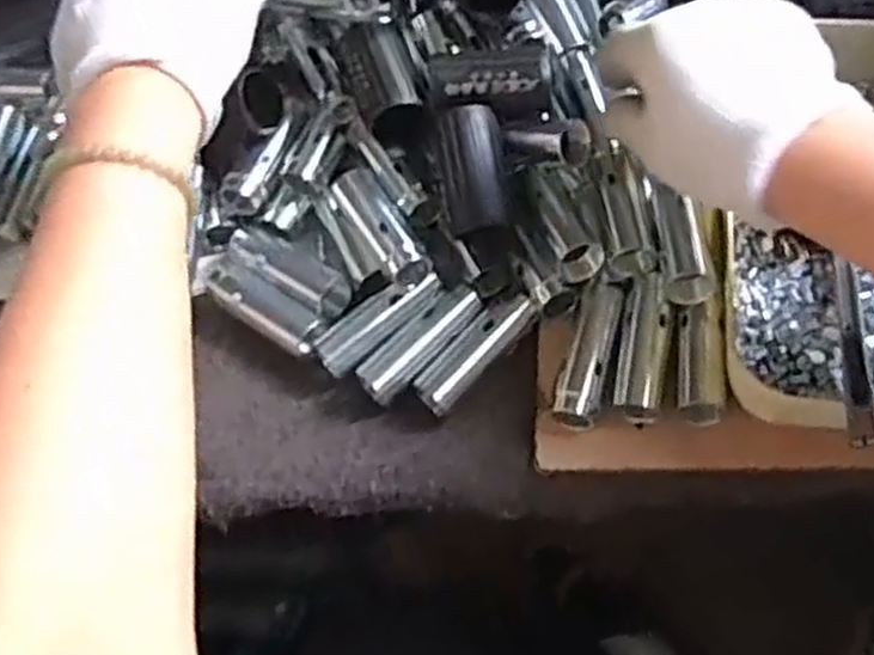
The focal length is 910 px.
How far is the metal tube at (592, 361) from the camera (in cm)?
44.0
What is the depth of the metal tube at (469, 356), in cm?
44.9
